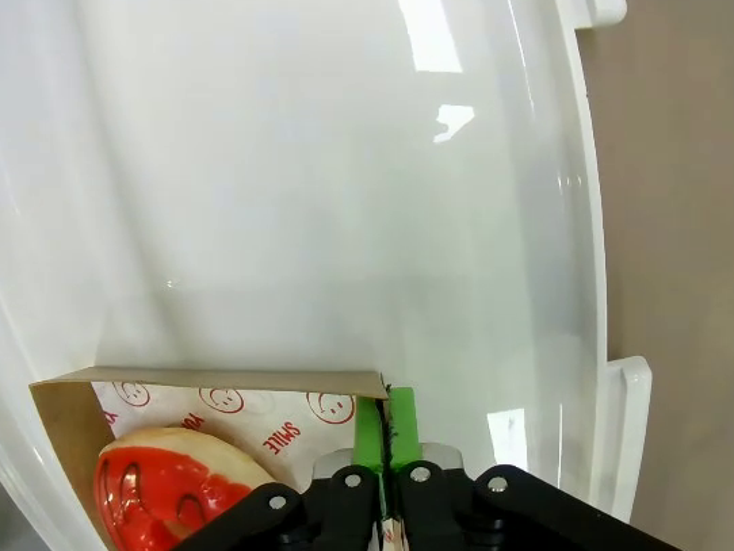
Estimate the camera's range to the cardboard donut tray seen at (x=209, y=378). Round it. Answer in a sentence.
The cardboard donut tray seen at (x=209, y=378) is at a depth of 7 inches.

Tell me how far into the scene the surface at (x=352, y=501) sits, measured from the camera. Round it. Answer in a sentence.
The surface at (x=352, y=501) sits 4 inches from the camera.

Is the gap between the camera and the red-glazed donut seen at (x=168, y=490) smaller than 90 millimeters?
No

